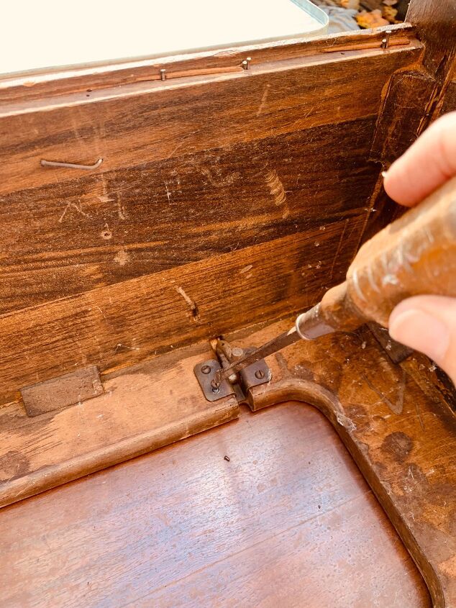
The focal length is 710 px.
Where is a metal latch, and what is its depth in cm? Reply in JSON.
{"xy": [234, 379], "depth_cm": 39.0}
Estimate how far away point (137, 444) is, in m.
0.370
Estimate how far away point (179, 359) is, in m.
0.407
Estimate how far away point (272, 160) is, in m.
0.339
